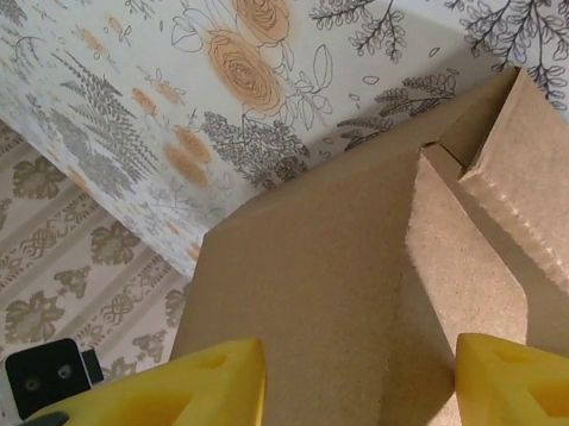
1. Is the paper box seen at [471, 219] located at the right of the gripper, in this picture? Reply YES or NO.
YES
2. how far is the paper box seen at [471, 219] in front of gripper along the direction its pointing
34 millimeters
